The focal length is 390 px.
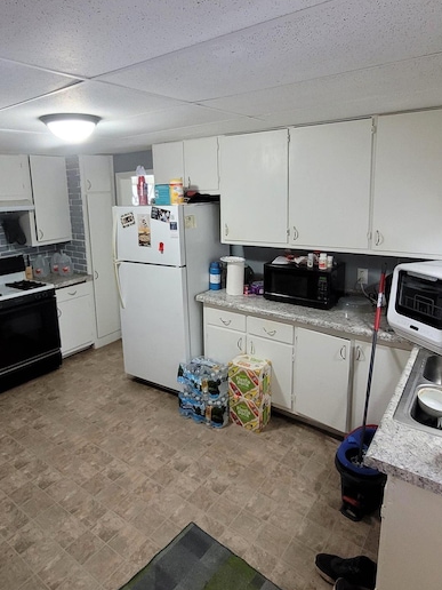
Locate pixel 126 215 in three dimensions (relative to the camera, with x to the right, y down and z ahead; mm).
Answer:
(-828, -703, 3254)

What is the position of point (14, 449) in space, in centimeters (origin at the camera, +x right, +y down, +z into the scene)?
(-149, 109, 279)

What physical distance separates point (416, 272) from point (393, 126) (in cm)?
93

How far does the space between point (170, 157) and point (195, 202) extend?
0.52m

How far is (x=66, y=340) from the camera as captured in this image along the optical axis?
406 centimetres

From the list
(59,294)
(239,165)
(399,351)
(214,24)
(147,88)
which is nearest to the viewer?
(214,24)

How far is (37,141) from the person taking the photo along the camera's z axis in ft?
9.32

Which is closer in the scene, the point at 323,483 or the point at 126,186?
the point at 323,483

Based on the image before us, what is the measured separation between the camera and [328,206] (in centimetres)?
271

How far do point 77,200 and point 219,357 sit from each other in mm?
2334

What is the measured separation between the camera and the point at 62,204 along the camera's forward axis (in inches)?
160

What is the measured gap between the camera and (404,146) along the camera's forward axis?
2.35 meters

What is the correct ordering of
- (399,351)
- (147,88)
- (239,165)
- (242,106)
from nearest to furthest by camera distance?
(147,88) < (242,106) < (399,351) < (239,165)

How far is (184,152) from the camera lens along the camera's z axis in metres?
3.21

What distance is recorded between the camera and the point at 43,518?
2231 millimetres

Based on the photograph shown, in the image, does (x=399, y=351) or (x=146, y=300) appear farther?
(x=146, y=300)

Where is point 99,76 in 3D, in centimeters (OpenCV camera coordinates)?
(-46, -83, 136)

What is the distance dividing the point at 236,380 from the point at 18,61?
2.37 meters

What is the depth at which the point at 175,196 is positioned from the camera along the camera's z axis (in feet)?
9.94

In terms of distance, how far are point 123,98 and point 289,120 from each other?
1258 mm

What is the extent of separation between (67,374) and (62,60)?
3.24 meters

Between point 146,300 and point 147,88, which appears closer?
point 147,88

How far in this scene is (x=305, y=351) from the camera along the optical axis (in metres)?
2.80
